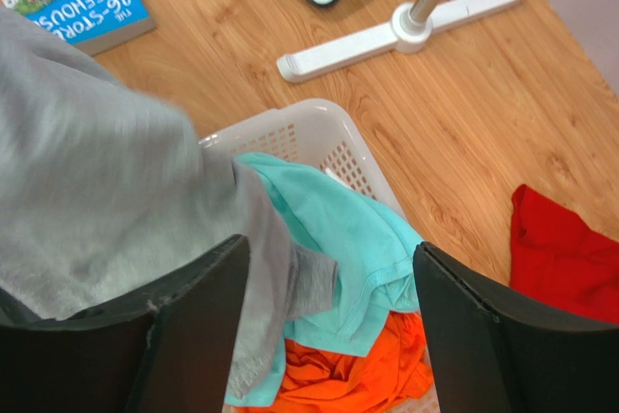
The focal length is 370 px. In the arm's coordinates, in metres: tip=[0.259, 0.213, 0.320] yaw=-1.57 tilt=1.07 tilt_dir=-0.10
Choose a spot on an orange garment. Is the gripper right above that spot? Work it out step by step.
Orange garment: pixel (333, 383)
Going straight down, the gripper lands at: (297, 261)
Gap right in the picture ~ 0.043 m
Gap up in the picture ~ -0.115 m
Picture right, in the arm's axes = (cos(yaw), sin(yaw)) = (cos(-1.57), sin(-1.57)) = (0.001, -1.000)
Picture up, in the arm's axes = (-sin(yaw), cos(yaw)) = (1.000, 0.001)
Move = gap right * picture right + gap up * picture up = 0.043 * (0.001, -1.000) + (-0.115) * (1.000, 0.001) = (-0.115, -0.043) m
New position = tip + move = (0.259, 0.213) + (-0.115, -0.043) = (0.144, 0.170) m
Length of the move = sqrt((-0.115)**2 + (-0.043)**2) = 0.123 m
Lined up (within 0.02 m)? 0.123 >= 0.02, so no
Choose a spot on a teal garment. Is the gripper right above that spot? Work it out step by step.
Teal garment: pixel (344, 225)
Going straight down, the gripper lands at: (297, 261)
Gap right in the picture ~ 0.047 m
Gap up in the picture ~ 0.035 m
Picture right, in the arm's axes = (cos(yaw), sin(yaw)) = (cos(-1.57), sin(-1.57)) = (0.001, -1.000)
Picture up, in the arm's axes = (-sin(yaw), cos(yaw)) = (1.000, 0.001)
Move = gap right * picture right + gap up * picture up = 0.047 * (0.001, -1.000) + 0.035 * (1.000, 0.001) = (0.035, -0.047) m
New position = tip + move = (0.259, 0.213) + (0.035, -0.047) = (0.294, 0.166) m
Length of the move = sqrt(0.035**2 + (-0.047)**2) = 0.059 m
Lined up (within 0.02 m)? 0.059 >= 0.02, so no
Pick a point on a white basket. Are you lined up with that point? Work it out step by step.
White basket: pixel (305, 132)
Going straight down, the gripper lands at: (297, 261)
Gap right in the picture ~ 0.012 m
Gap up in the picture ~ 0.134 m
Picture right, in the arm's axes = (cos(yaw), sin(yaw)) = (cos(-1.57), sin(-1.57)) = (0.001, -1.000)
Picture up, in the arm's axes = (-sin(yaw), cos(yaw)) = (1.000, 0.001)
Move = gap right * picture right + gap up * picture up = 0.012 * (0.001, -1.000) + 0.134 * (1.000, 0.001) = (0.134, -0.012) m
New position = tip + move = (0.259, 0.213) + (0.134, -0.012) = (0.393, 0.201) m
Length of the move = sqrt(0.134**2 + (-0.012)**2) = 0.135 m
Lined up (within 0.02 m)? 0.135 >= 0.02, so no
